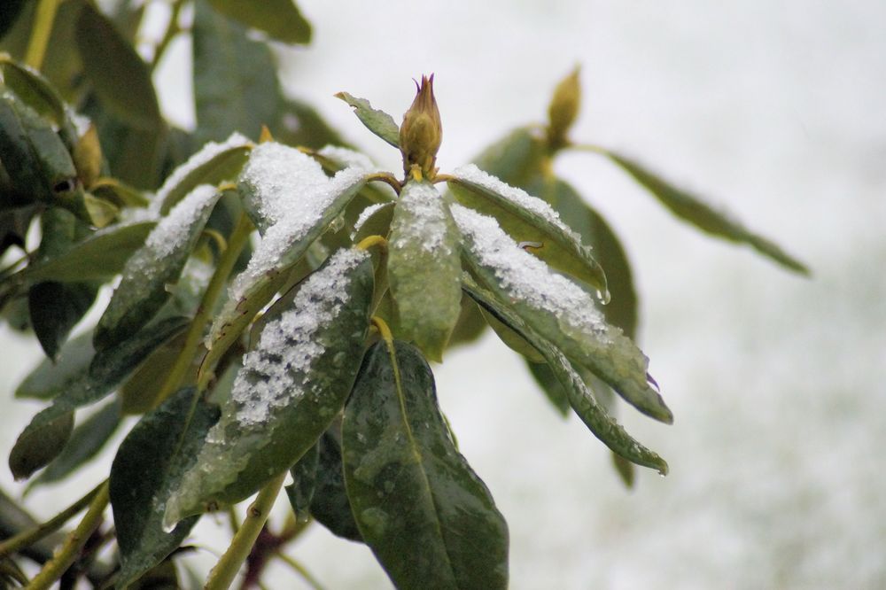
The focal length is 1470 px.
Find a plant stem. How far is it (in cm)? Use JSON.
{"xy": [205, 307], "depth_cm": 53.5}
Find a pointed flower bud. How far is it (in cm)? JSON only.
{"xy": [422, 131], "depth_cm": 47.0}
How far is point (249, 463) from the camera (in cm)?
41.8
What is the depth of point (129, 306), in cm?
50.1
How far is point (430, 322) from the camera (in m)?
0.40
